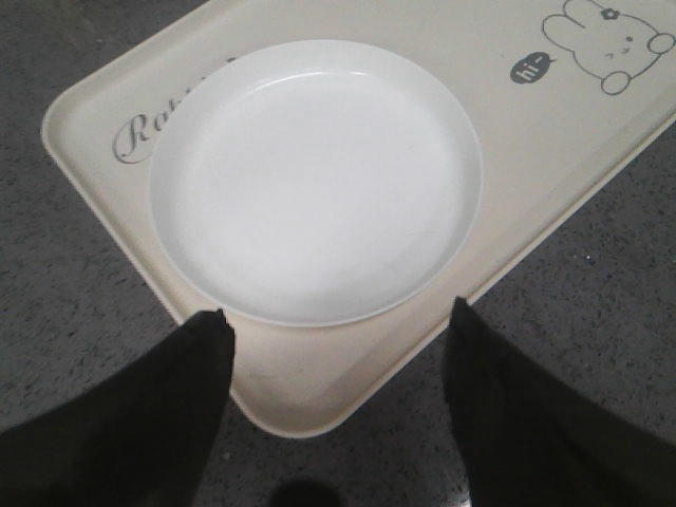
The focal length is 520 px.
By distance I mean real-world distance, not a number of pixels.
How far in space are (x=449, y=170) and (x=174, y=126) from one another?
0.534 feet

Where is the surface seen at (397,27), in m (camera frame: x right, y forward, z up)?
(0.040, 0.356, 0.138)

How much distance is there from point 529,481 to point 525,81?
29.5 cm

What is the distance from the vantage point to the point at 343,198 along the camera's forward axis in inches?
11.70

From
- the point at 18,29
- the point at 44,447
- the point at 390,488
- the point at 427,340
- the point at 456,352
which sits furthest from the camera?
the point at 18,29

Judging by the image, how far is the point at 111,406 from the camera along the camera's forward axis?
0.251ft

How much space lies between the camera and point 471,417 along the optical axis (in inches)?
4.02

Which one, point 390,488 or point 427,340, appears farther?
point 427,340

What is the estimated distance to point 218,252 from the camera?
0.287m

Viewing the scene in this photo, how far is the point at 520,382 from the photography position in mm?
85

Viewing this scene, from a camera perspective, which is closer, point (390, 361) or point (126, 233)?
point (390, 361)

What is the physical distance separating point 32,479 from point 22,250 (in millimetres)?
281

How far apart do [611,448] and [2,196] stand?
1.146ft

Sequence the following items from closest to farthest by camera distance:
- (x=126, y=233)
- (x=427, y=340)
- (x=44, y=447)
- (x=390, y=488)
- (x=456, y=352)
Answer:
(x=44, y=447), (x=456, y=352), (x=390, y=488), (x=427, y=340), (x=126, y=233)

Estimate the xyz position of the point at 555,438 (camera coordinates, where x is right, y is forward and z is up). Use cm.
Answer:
(3.0, 7.4, -2.9)

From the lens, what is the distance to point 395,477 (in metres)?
0.236

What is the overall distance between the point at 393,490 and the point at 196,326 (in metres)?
0.170

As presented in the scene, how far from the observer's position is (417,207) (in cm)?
29.2

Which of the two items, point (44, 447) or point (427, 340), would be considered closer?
point (44, 447)

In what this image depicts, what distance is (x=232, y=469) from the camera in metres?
0.242

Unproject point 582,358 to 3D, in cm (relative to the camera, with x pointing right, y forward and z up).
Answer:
(11.8, 25.3, -6.2)

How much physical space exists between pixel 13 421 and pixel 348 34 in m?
0.300

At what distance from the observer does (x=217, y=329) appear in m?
0.110
